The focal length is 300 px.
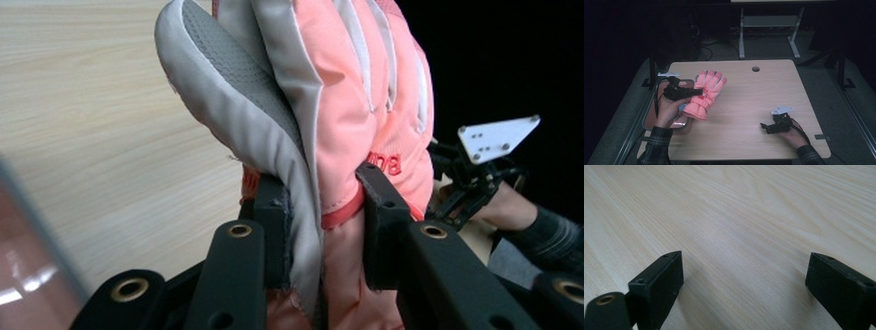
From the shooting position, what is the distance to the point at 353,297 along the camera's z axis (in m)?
0.08

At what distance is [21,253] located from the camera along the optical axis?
20.1cm

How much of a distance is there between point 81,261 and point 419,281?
0.24 m

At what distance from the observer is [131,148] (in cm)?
28.1

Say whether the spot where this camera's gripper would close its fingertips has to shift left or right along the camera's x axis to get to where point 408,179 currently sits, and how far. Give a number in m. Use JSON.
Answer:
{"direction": "right", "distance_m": 0.032}

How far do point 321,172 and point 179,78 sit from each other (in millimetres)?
45

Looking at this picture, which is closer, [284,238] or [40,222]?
[284,238]

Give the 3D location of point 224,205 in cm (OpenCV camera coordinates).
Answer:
(-6.4, 4.0, 29.1)

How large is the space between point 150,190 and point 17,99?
0.461 ft

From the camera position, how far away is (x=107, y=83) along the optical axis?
1.025 feet

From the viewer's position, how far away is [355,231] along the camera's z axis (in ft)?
0.27

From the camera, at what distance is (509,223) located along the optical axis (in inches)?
15.85

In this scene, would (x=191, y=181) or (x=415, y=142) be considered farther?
(x=191, y=181)

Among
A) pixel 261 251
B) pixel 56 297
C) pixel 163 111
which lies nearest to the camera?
pixel 261 251

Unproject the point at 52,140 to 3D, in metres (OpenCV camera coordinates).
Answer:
(-0.203, -0.020, 0.253)

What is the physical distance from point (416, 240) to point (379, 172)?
0.093 ft

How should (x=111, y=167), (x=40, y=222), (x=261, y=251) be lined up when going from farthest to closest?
1. (x=111, y=167)
2. (x=40, y=222)
3. (x=261, y=251)

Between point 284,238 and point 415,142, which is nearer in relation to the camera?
point 284,238

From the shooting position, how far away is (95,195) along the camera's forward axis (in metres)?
0.24

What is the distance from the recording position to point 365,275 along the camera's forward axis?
8.3cm

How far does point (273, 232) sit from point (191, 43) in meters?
0.05

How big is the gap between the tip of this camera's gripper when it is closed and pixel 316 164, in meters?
0.03

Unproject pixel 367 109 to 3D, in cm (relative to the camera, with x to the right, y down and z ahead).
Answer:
(2.2, -1.6, 8.7)

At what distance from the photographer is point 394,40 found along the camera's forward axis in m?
0.10

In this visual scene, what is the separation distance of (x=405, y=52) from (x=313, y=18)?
0.04 meters

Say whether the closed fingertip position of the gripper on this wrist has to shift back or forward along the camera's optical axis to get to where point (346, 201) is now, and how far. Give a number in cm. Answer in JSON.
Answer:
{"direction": "back", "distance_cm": 2.9}

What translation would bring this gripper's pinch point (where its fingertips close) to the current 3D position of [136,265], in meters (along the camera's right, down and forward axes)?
(-0.128, 0.071, 0.115)
